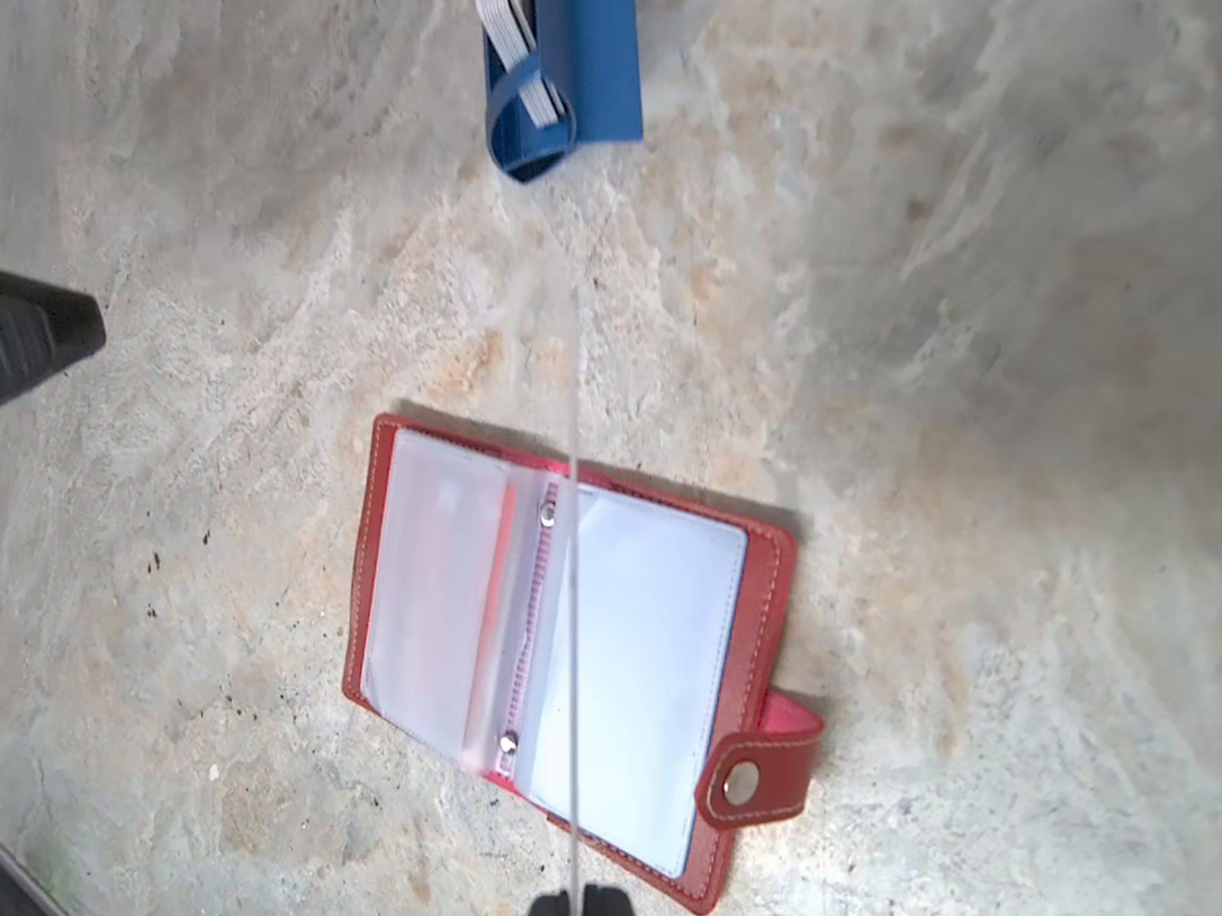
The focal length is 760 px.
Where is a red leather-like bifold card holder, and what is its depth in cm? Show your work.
Location: (455, 590)
Opposite edges: (530, 802), (630, 483)
Apparent span = √((630 - 530)² + (802 - 483)²) = 334 px
True span ≈ 10.2 cm
Distance = focal length · true span / apparent span = 760 · 10.2 / 334 = 23.2 cm
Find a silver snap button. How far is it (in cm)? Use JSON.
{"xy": [740, 782], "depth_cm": 17.7}
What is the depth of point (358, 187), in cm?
29.3
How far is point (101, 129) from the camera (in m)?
0.407
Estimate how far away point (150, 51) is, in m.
0.377
